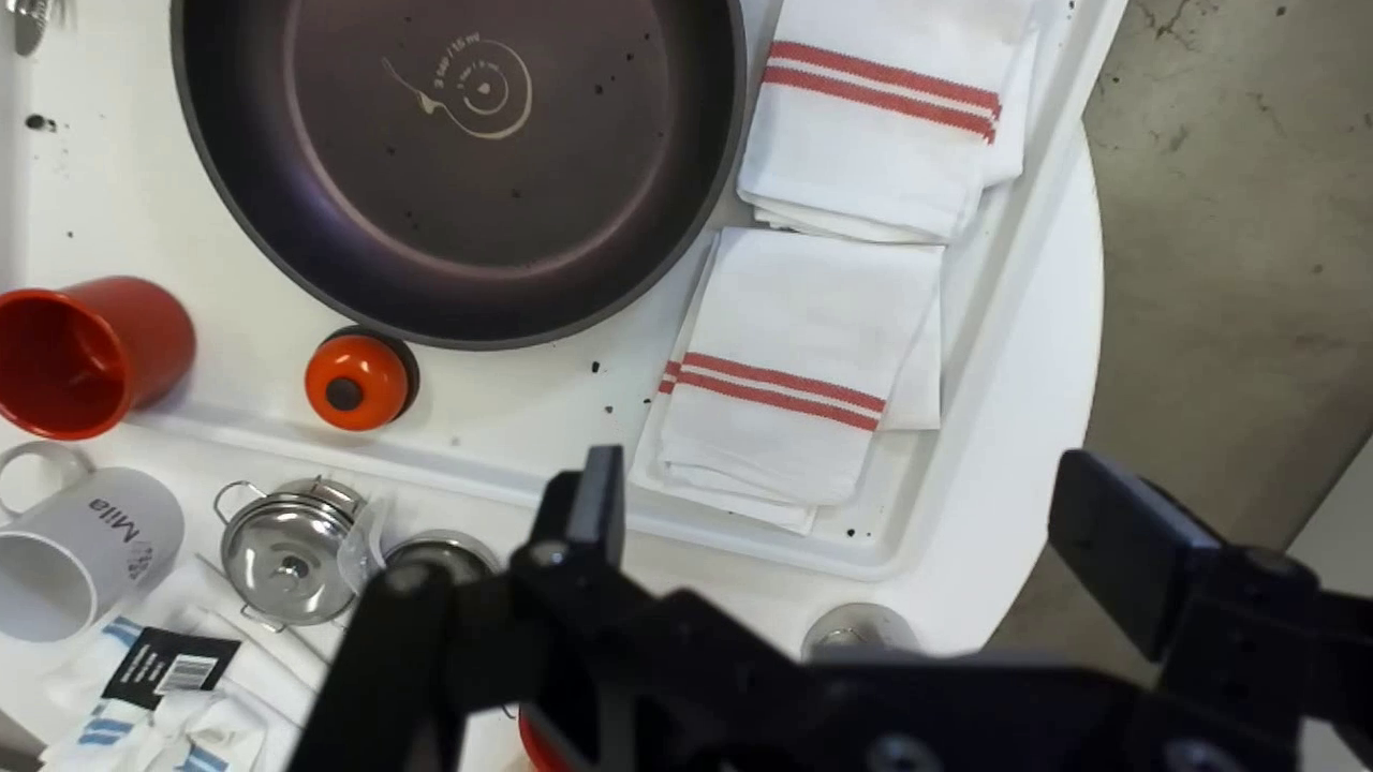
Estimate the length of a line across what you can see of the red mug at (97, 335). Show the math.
Actual span: about 9.7 cm
Edges: (97, 279), (97, 435)
Apparent span = 435 - 279 = 156 px
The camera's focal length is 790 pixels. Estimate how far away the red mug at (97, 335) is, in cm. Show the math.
Depth = focal length * actual span / apparent span = 790 * 9.7 / 156 = 49.1 cm
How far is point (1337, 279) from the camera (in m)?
1.308
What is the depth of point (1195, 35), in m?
1.202
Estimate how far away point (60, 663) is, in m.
0.606
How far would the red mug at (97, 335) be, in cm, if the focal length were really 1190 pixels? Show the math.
Depth = focal length * actual span / apparent span = 1190 * 9.7 / 156 = 74.0 cm
